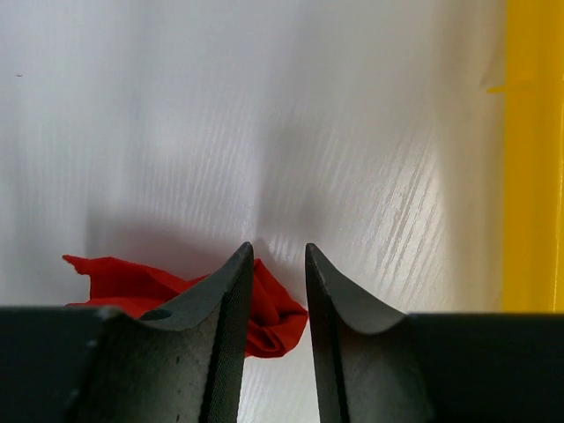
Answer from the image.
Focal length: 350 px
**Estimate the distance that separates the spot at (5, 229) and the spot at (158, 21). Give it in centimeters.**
Roughly 15.4 centimeters.

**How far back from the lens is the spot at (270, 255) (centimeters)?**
18.9 centimeters.

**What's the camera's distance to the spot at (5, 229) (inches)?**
8.1 inches, roughly.

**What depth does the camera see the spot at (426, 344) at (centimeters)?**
Somewhere near 3.2 centimeters.

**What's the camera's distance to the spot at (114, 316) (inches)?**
Estimated at 1.4 inches.

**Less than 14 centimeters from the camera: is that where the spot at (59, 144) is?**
no

